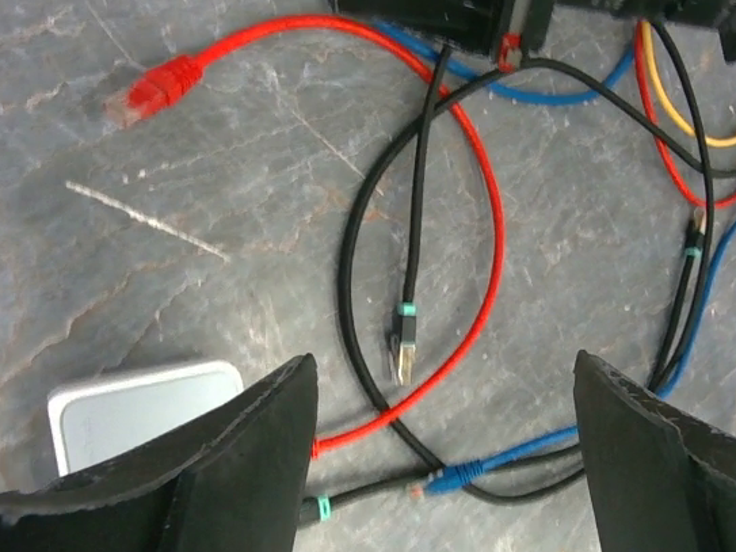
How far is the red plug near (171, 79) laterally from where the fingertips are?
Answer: 11.3cm to the left
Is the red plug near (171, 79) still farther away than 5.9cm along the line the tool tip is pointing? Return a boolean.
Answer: True
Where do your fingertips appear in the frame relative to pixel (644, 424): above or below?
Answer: Above
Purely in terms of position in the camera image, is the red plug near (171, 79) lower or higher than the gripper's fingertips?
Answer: Higher
